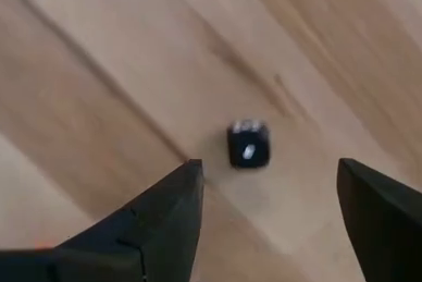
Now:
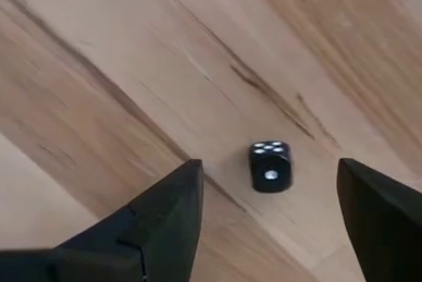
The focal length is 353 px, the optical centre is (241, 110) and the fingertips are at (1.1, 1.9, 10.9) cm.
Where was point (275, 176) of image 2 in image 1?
[253, 157]
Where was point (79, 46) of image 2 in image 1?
[64, 25]
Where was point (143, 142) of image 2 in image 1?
[125, 123]
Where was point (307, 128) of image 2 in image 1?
[286, 108]
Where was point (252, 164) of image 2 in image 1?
[230, 144]
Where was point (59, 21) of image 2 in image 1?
out of view
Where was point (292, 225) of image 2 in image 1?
[268, 207]
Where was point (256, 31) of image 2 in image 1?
[237, 11]
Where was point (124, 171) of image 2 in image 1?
[105, 154]
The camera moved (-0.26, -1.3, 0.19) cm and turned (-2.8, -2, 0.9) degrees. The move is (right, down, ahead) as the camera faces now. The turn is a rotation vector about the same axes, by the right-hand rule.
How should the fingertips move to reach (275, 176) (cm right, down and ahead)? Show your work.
Same point in image 1: (253, 157)
Lens distortion: small
Without the rotation = (253, 157) rotated by (2.8, 2, -0.9) degrees = (266, 139)
Disparity in y = 139 - 176 = -37 px
Pixels from centre = 139 - 110 = 29 px
Depth = (focal length * move down - pixels from centre * move ahead) / disparity = (353 * (-1.3) - 29 * 0.19) / (-37) = (-458.9 - 5.51) / (-37) = -464.41 / (-37) = 12.6 cm
Right of the camera = (x - centre x) * depth / focal length = (275 - 241) * 12.6 / 353 = 1.2 cm
Down from the camera = (y - centre y) * depth / focal length = (176 - 110) * 12.6 / 353 = 2.4 cm
Offset = (right, down, depth) - fingertips = (1.2, 2.4, 12.6) - (1.1, 1.9, 10.9) = (0.1, 0.5, 1.7) cm
Between the fingers? maybe
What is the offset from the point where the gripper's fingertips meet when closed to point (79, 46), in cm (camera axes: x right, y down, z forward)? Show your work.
Same point in image 1: (64, 25)
Lens distortion: small
Without the rotation = (64, 25) rotated by (2.8, 2, -0.9) degrees = (76, 11)
Disparity in y = 11 - 46 = -35 px
Pixels from centre = 11 - 110 = -99 px
Depth = (focal length * move down - pixels from centre * move ahead) / disparity = (353 * (-1.3) - (-99) * 0.19) / (-35) = (-458.9 - (-18.81)) / (-35) = -440.09 / (-35) = 12.6 cm
Right of the camera = (x - centre x) * depth / focal length = (79 - 241) * 12.6 / 353 = -5.8 cm
Down from the camera = (y - centre y) * depth / focal length = (46 - 110) * 12.6 / 353 = -2.3 cm
Offset = (right, down, depth) - fingertips = (-5.8, -2.3, 12.6) - (1.1, 1.9, 10.9) = (-6.9, -4.2, 1.7) cm
Between the fingers? no
